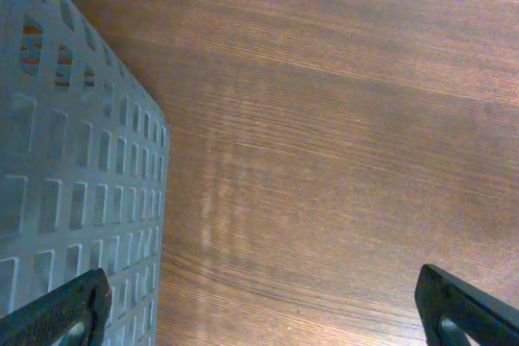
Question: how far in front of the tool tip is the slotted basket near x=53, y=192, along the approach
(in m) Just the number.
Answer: 0.066

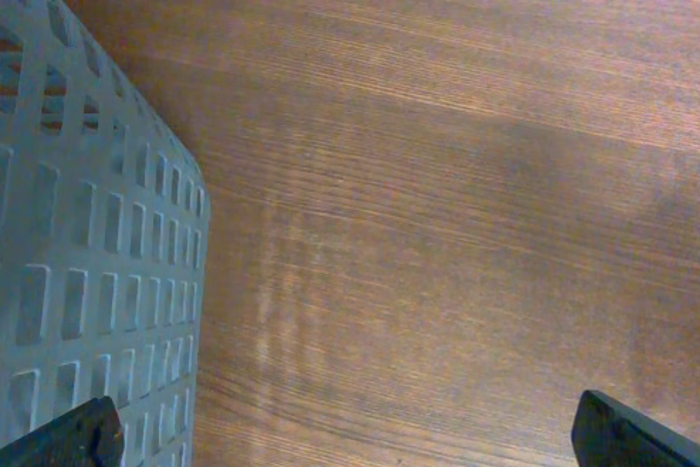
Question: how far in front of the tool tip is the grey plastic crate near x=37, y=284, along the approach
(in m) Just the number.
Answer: 0.066

